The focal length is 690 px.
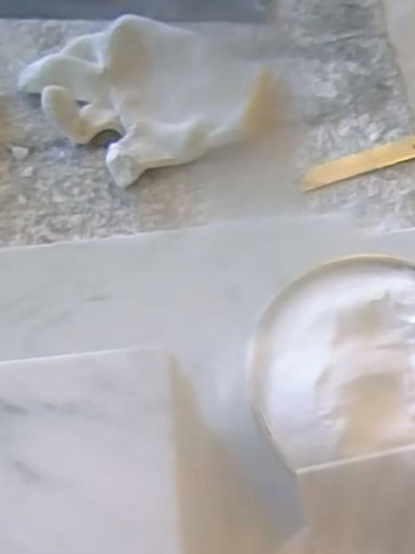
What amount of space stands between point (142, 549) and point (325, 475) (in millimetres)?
133

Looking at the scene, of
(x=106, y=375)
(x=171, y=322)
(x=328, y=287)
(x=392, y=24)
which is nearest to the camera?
(x=106, y=375)

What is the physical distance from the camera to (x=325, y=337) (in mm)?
394

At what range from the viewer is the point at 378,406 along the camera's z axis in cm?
37.7

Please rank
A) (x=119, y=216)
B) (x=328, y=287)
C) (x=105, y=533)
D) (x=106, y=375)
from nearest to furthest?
(x=105, y=533)
(x=106, y=375)
(x=328, y=287)
(x=119, y=216)

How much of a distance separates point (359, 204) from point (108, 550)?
0.328m

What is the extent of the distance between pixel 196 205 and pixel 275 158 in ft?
0.219

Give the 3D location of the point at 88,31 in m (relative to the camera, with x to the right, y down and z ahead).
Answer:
(-0.094, -0.194, 0.570)

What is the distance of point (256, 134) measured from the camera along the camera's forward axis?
51.6cm

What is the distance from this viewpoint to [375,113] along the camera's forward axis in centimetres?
52.3

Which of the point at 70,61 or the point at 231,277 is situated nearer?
the point at 231,277

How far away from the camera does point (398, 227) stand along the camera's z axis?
1.571 ft

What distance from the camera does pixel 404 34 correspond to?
555mm

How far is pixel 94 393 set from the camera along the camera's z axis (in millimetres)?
255

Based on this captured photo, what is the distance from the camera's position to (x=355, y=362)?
387 millimetres

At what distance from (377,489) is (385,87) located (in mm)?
327

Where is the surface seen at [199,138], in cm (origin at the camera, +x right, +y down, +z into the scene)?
(-0.5, -10.2, 51.9)

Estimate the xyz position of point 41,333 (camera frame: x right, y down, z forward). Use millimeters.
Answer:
(-109, 38, 454)

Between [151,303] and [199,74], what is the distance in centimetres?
19.0

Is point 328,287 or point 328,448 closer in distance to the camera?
point 328,448

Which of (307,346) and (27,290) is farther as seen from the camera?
(27,290)

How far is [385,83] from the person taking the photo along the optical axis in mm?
534

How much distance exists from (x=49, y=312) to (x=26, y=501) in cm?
23.2
